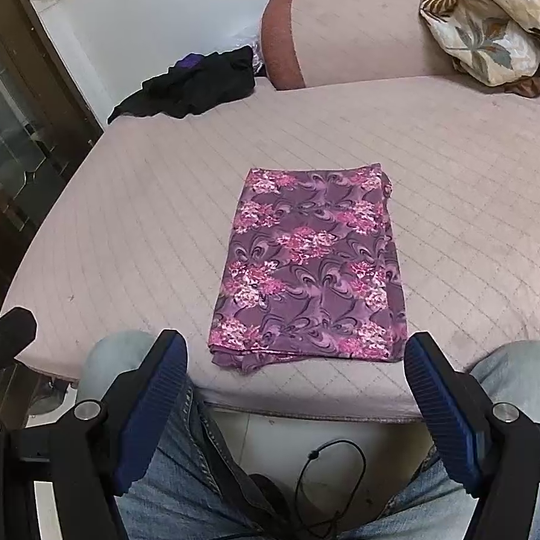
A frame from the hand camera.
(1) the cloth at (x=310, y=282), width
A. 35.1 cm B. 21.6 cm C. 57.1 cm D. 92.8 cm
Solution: B
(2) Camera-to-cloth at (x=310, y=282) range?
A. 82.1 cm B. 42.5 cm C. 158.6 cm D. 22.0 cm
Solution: B
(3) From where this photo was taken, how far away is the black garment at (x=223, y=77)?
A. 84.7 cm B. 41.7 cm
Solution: A
